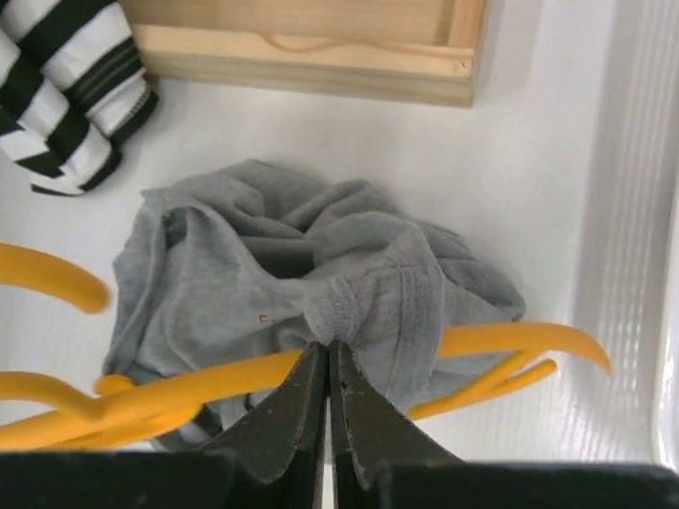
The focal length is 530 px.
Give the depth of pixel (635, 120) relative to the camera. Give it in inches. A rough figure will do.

~12 inches

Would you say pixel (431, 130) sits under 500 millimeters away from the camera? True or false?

true

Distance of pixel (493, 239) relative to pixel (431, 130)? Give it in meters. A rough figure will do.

~0.08 meters

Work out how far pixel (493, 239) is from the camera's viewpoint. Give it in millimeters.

~327 millimeters

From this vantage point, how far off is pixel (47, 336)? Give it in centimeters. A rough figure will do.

~41 centimeters

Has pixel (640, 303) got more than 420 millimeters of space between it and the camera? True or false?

false

